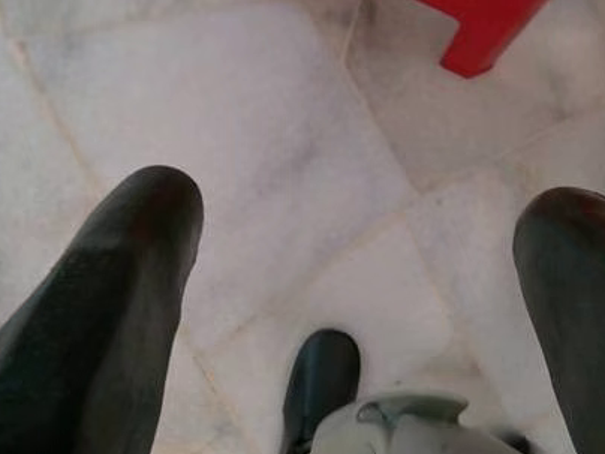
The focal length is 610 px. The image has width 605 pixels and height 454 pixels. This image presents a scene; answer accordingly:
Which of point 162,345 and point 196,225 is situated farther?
point 196,225

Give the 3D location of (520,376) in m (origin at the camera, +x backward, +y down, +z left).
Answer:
(-0.675, 0.165, -0.242)

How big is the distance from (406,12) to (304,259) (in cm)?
30.1

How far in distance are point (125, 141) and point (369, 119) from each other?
26.0cm

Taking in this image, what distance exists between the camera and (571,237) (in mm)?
87

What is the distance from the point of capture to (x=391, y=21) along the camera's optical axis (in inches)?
26.22

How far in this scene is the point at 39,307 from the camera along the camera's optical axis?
6.5 cm

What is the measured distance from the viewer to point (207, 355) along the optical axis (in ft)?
2.064

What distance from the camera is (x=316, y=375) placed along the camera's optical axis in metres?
0.615

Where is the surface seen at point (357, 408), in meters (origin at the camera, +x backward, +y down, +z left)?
(-0.349, 0.102, -0.031)

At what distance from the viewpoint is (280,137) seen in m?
0.645

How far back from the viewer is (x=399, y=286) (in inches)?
25.88

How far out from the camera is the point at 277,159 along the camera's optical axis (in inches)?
25.32

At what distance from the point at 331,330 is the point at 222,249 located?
14.2 centimetres

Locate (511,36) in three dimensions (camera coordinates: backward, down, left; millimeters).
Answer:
(-573, -185, -204)

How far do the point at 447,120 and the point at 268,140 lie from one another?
202mm

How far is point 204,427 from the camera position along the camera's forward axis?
2.057 feet

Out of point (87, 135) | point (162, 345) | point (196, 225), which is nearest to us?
point (162, 345)

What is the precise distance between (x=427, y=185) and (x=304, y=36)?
21.2 cm

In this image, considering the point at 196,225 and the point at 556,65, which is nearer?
the point at 196,225

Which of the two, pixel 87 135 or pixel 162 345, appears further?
pixel 87 135

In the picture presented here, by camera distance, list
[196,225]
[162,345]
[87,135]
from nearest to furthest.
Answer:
[162,345] < [196,225] < [87,135]

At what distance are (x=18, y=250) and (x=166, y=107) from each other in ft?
0.673
